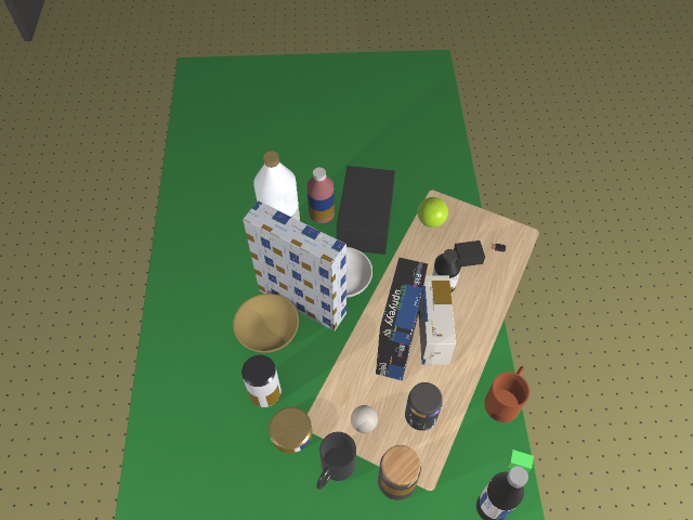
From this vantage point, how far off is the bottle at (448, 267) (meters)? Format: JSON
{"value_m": 1.40}
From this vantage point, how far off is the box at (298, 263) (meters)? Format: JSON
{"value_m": 1.27}
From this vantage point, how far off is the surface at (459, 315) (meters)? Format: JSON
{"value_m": 1.45}
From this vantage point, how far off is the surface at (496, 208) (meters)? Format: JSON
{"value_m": 2.43}
